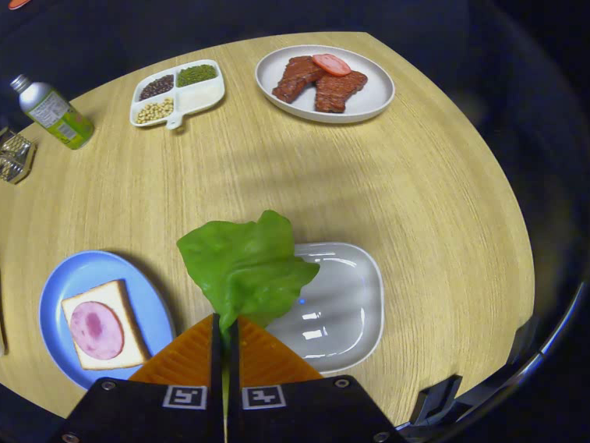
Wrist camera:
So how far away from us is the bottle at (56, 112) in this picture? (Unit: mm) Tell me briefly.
Measured from the camera, the bottle at (56, 112) is 225mm away.
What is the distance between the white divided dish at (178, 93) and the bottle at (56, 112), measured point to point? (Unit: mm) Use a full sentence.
Going straight from the white divided dish at (178, 93) to the bottle at (56, 112) covers 206mm.
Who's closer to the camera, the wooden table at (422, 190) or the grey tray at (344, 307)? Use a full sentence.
Between the grey tray at (344, 307) and the wooden table at (422, 190), the nearer to the camera turns out to be the grey tray.
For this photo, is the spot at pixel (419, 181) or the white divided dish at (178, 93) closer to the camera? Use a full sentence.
Of the two, the spot at pixel (419, 181) and the white divided dish at (178, 93), the one nearest the camera is the spot at pixel (419, 181).
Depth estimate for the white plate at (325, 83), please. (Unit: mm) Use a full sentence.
From where the picture was taken, the white plate at (325, 83) is about 311mm away.
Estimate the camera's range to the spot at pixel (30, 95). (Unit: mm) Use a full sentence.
In camera coordinates, the spot at pixel (30, 95) has a depth of 168mm.
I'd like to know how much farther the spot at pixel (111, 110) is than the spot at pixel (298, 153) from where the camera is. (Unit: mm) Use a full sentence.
From the viewpoint, the spot at pixel (111, 110) is farther than the spot at pixel (298, 153) by approximately 61mm.
